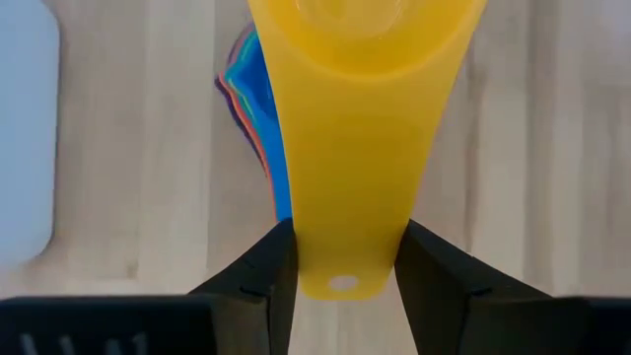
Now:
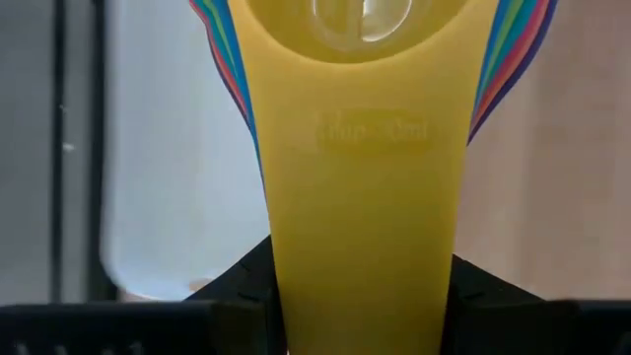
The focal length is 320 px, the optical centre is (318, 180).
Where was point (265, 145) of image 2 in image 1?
moved
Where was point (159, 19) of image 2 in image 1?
out of view
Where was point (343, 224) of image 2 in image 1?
moved
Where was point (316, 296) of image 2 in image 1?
moved
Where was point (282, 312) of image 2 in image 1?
on the gripper
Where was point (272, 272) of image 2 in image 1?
on the gripper
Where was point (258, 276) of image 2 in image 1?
on the gripper
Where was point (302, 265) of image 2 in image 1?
moved
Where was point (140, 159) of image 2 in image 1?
out of view
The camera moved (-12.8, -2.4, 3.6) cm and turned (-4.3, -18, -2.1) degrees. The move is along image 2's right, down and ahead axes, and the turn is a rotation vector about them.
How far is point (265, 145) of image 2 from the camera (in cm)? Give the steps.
Same point in image 1: it moved, so can't triangulate
Depth ≈ 5.9 cm
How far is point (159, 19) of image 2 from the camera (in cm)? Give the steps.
Same point in image 1: out of view, so can't triangulate
Depth ≈ 19.0 cm
